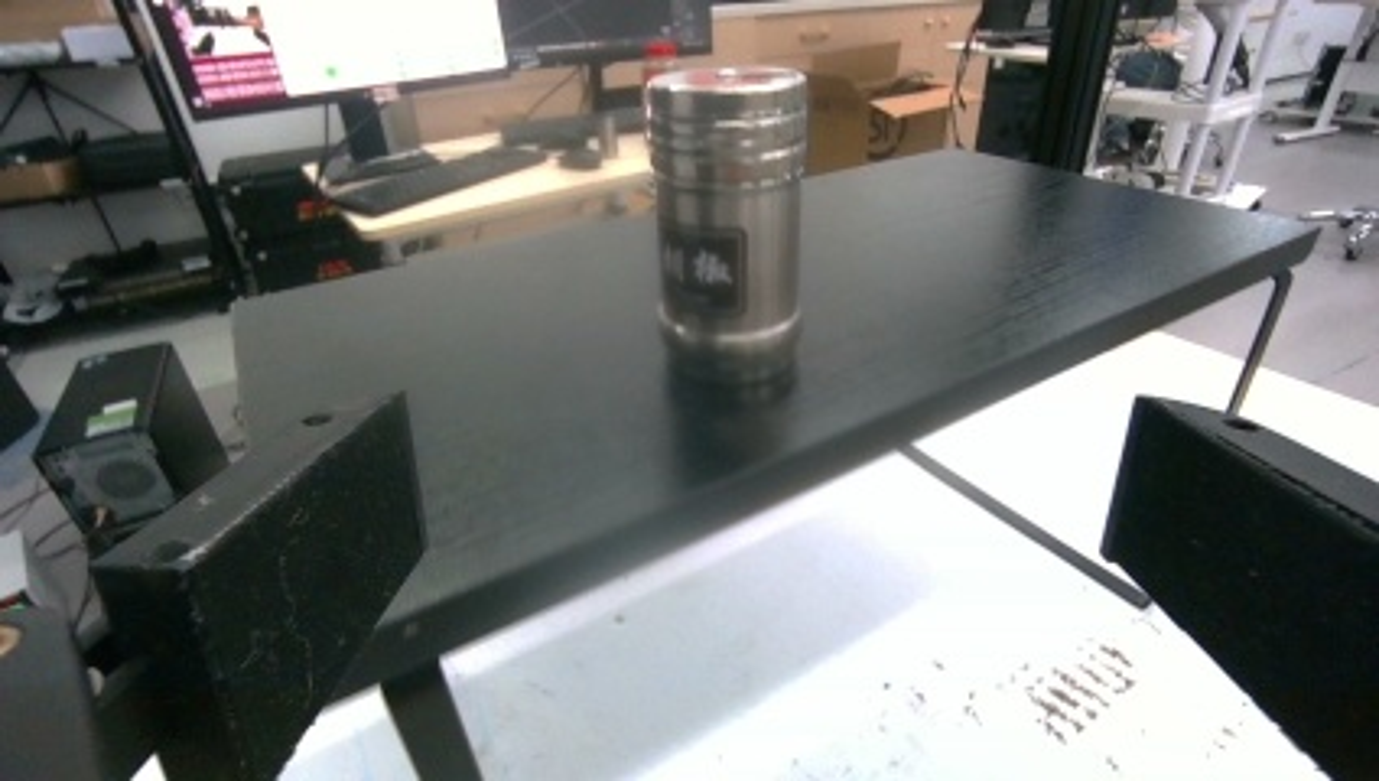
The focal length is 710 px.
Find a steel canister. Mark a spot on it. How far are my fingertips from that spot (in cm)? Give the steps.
Where the fingertips would meet: pixel (750, 438), depth ≈ 11.4 cm
Steel canister: pixel (726, 222), depth ≈ 17.6 cm
Forward = object depth - fingertip depth = 17.6 - 11.4 = 6.2 cm
Right of the fingertips ≈ -0.1 cm
Down from the fingertips ≈ -5.0 cm
Straight-line distance = sqrt(forward^2 + right^2 + down^2) = sqrt(6.2^2 + (-0.1)^2 + (-5.0)^2) = 8.0 cm
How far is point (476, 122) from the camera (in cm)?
217.8
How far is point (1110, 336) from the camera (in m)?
0.239
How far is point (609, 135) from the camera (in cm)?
146.6
